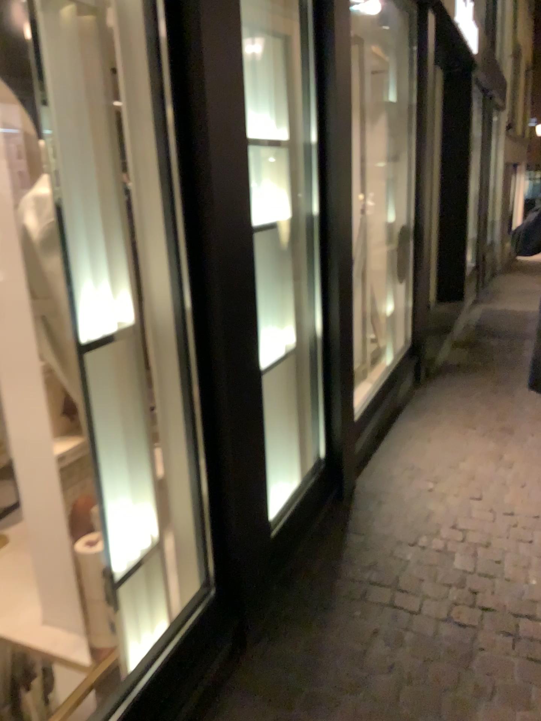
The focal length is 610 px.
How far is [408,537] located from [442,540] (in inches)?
5.3

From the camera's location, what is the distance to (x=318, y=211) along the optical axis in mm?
2453

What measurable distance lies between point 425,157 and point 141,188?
11.9ft

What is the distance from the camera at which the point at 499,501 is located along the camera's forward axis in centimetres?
280

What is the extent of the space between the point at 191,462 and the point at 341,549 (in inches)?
38.1

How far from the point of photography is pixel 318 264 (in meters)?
2.53

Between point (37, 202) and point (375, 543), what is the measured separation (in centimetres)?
180

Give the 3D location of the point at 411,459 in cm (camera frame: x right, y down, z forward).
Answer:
(77, 58, 329)

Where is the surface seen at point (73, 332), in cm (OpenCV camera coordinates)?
(-51, -5, 158)

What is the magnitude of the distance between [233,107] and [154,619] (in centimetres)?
165

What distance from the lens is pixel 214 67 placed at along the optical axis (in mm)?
1517

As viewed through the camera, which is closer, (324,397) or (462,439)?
(324,397)

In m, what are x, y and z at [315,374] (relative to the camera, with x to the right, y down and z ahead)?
(0.20, 0.10, 2.65)

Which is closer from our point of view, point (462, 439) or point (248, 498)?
point (248, 498)

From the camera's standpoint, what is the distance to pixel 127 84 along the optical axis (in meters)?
1.52

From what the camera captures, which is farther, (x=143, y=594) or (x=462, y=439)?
(x=462, y=439)

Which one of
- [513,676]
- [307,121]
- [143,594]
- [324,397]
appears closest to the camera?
[513,676]

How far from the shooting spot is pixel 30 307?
6.64 feet

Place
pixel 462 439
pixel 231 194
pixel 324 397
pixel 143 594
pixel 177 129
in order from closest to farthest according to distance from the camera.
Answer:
pixel 177 129 → pixel 231 194 → pixel 143 594 → pixel 324 397 → pixel 462 439

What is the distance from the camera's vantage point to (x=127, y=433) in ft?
5.67

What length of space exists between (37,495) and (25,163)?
3.52 feet

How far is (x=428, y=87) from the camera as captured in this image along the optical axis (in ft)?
14.5

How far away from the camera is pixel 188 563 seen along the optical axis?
187 centimetres
